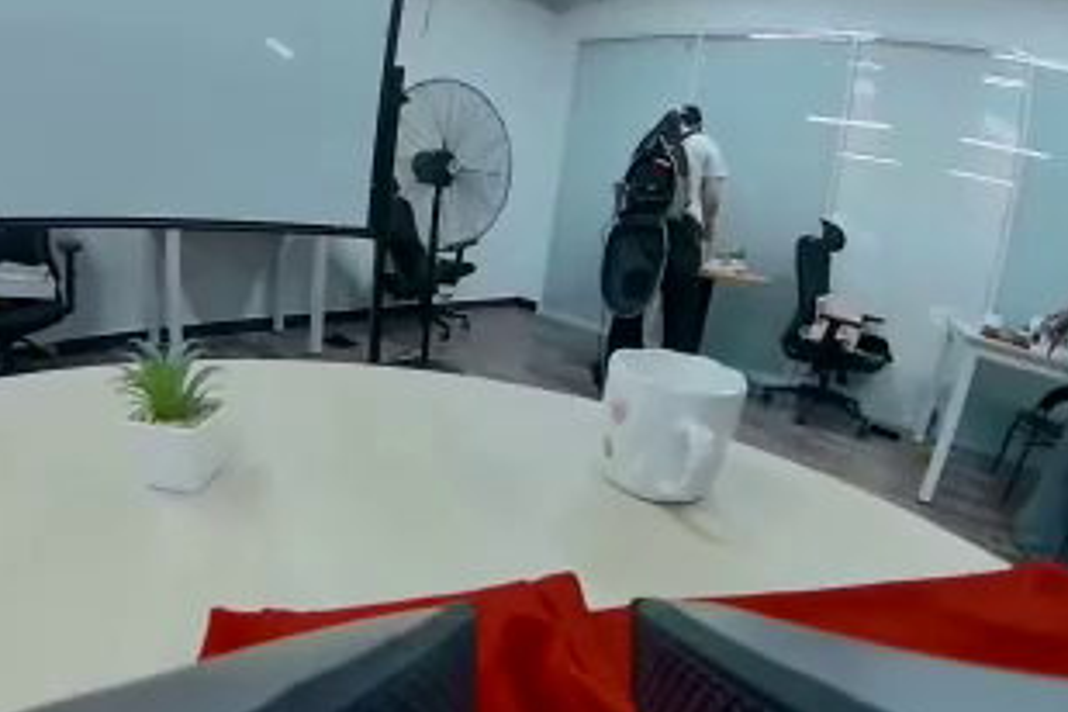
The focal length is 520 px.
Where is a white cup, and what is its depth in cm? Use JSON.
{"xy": [668, 406], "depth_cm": 31.7}
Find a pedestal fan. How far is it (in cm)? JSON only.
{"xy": [454, 150], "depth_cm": 231.4}
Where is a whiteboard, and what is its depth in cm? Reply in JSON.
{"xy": [184, 25], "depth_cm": 68.9}
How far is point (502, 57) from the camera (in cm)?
366.6
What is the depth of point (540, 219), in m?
4.44
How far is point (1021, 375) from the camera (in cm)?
237.6
